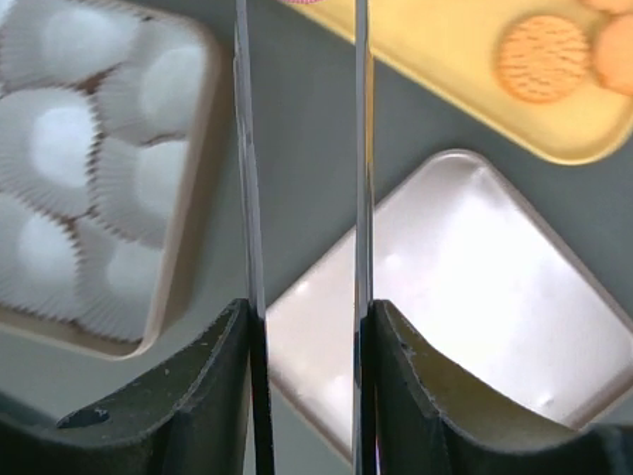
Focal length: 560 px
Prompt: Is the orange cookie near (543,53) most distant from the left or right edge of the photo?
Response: left

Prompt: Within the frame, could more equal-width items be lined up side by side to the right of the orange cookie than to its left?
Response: no

